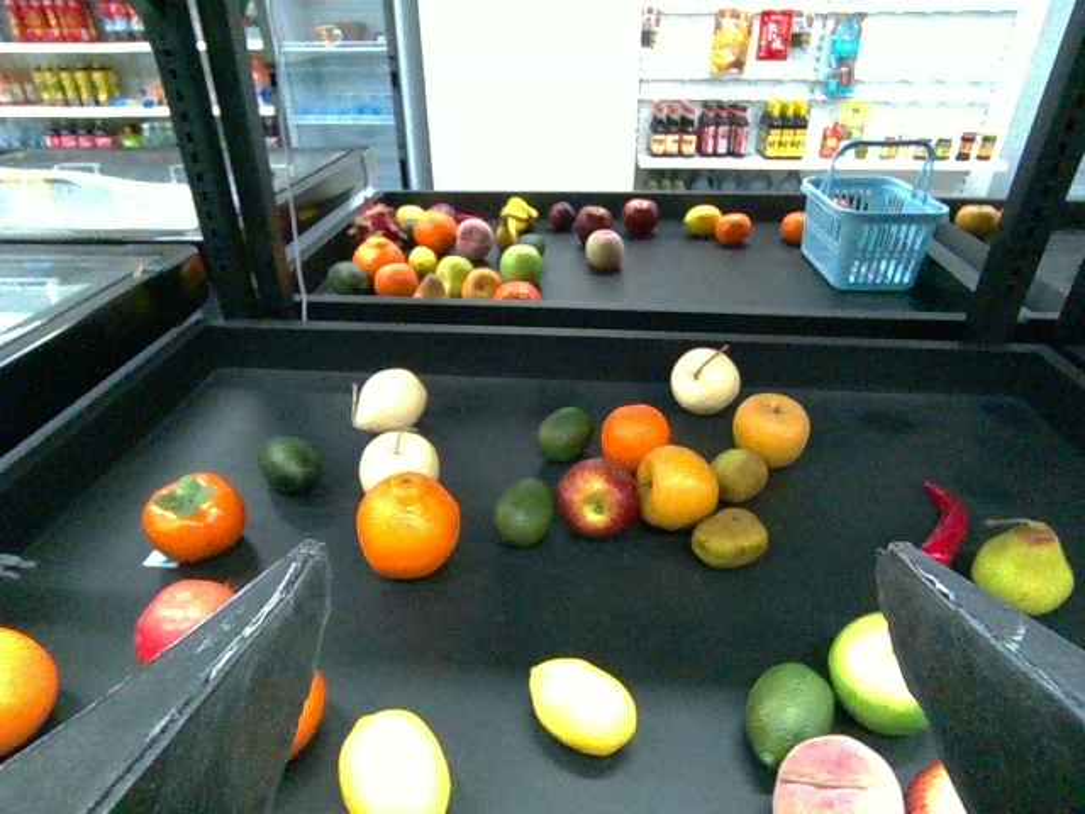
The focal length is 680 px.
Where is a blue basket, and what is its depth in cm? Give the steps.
Position in the image: (873, 229)
Opposite edges: (807, 216), (948, 216)
Span in pixels = 948 − 807 = 141 px
Physical span ≈ 32.7 cm
Depth = focal length × physical span / span in pixels = 680 × 32.7 / 141 = 157.7 cm
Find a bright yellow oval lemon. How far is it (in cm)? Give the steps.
Position in the image: (580, 706)
Opposite edges: (528, 677), (634, 735)
Span in pixels = √((634 − 528)² + (735 − 677)²) = 121 px
Physical span ≈ 9.0 cm
Depth = focal length × physical span / span in pixels = 680 × 9.0 / 121 = 50.6 cm
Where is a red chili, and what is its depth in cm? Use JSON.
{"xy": [945, 521], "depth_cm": 69.9}
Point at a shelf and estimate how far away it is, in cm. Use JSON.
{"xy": [950, 460], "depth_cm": 83.2}
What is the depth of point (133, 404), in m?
0.85
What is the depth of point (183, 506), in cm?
64.0
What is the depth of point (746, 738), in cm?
50.7
